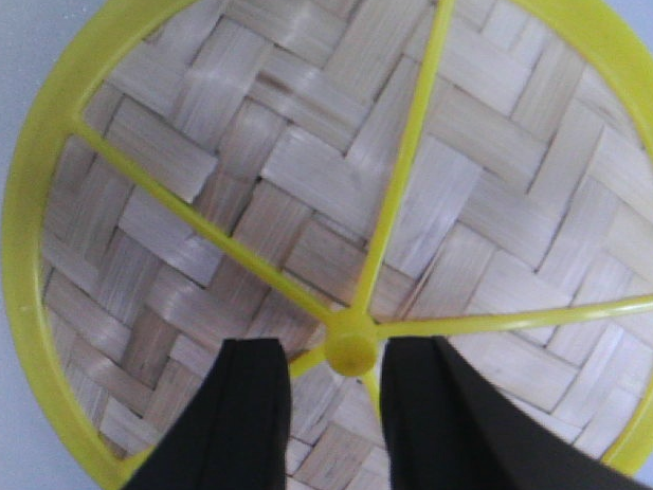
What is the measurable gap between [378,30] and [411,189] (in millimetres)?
43

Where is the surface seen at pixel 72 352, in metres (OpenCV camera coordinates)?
(-0.080, 0.034, 0.166)

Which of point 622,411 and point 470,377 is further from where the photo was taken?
point 622,411

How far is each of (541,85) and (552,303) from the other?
6.1 centimetres

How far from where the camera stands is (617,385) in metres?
0.163

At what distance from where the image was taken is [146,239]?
14.9 centimetres

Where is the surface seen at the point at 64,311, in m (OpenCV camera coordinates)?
(-0.081, 0.021, 0.163)

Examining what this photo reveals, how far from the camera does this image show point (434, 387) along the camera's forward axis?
0.096 m

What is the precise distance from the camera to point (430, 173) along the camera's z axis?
0.456ft

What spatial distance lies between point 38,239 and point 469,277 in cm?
12.8

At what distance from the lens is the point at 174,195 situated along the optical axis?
0.144 metres

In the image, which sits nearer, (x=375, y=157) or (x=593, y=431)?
(x=375, y=157)

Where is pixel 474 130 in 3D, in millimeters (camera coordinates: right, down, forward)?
(40, -31, 140)

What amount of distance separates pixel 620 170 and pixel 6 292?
18.7cm

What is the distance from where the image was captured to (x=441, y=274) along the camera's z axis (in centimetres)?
14.2

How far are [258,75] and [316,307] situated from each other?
6.4cm

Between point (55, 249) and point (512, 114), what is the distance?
138 millimetres

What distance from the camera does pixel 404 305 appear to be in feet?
0.467

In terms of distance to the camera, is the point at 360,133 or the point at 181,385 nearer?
the point at 360,133

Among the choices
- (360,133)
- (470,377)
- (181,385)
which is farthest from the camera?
(181,385)

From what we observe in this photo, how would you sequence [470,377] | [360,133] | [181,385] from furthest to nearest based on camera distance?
[181,385] > [360,133] > [470,377]

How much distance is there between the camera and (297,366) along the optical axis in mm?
147

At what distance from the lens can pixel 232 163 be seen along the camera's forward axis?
141mm
